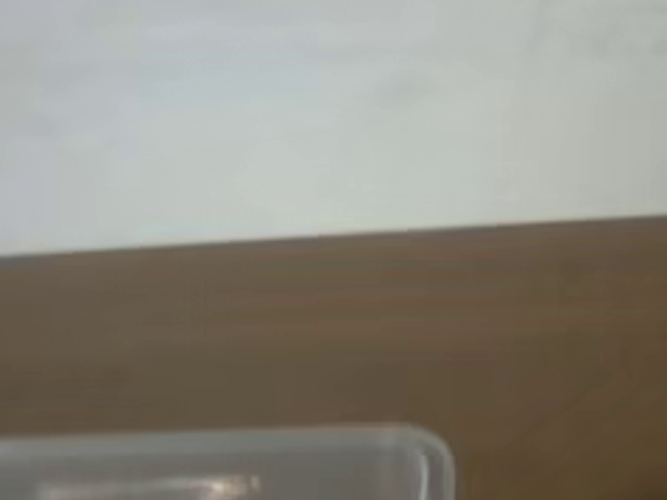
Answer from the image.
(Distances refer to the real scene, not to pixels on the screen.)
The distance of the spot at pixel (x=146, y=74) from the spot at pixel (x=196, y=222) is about 10.5 cm.
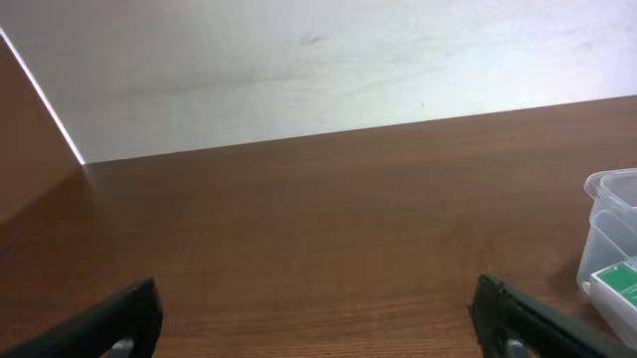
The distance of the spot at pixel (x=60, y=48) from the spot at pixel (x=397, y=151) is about 61.0 cm.
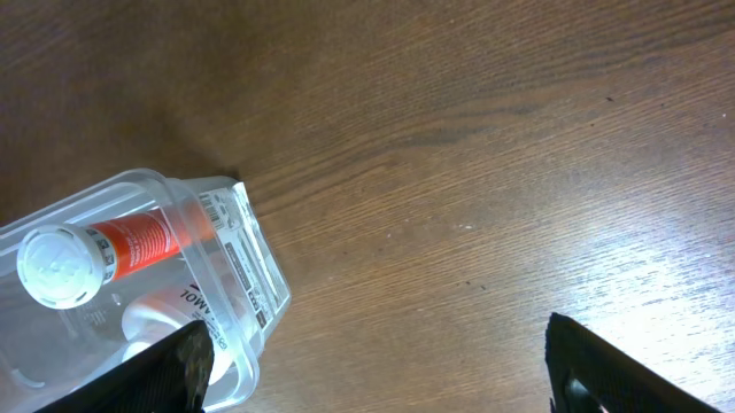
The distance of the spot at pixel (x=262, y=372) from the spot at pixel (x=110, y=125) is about 23.0 cm.
